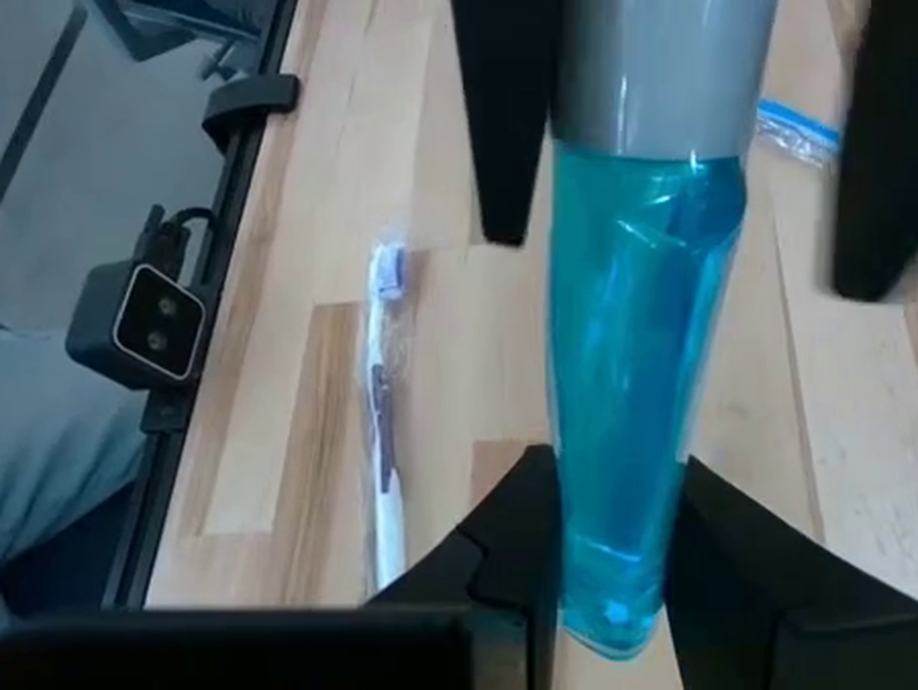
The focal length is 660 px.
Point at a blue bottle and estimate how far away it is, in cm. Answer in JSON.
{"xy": [664, 50], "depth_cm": 5.7}
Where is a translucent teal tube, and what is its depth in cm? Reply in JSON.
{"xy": [647, 213], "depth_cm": 6.5}
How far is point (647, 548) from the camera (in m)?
0.09
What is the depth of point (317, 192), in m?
0.36
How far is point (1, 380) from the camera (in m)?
0.62
